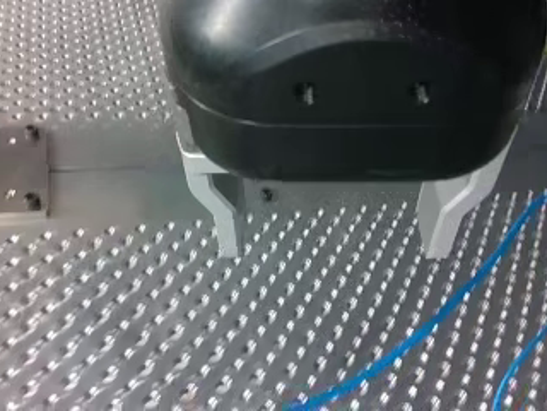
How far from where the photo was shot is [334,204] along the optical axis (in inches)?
16.87

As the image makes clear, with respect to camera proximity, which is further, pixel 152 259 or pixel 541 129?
pixel 541 129

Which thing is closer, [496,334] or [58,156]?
[496,334]

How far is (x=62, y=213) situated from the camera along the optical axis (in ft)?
1.22

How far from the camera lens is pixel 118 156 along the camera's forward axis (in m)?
0.43

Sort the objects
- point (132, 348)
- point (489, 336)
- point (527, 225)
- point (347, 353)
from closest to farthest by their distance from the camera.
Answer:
point (132, 348)
point (347, 353)
point (489, 336)
point (527, 225)

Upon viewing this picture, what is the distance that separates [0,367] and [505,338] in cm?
31.7

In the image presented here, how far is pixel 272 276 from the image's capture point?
36.3 centimetres

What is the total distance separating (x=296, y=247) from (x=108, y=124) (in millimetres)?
199

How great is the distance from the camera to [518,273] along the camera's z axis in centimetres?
40.6

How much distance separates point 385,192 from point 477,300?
0.12 m

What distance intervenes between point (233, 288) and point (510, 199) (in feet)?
0.94

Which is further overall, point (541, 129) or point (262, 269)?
point (541, 129)

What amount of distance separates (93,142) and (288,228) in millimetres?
175

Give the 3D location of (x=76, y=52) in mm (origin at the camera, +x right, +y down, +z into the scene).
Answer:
(-195, -151, 529)

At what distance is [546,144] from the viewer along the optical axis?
1.851 feet

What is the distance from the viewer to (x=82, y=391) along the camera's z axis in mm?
282

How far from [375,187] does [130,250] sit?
21.6cm

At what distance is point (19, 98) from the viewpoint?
0.46 meters

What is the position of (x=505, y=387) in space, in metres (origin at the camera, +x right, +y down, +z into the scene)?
(0.149, 0.117, 0.326)

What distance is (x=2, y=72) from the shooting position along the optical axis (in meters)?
0.48

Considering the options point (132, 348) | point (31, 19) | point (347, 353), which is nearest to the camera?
point (132, 348)

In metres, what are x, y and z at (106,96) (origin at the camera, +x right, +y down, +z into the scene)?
(-0.152, -0.099, 0.486)
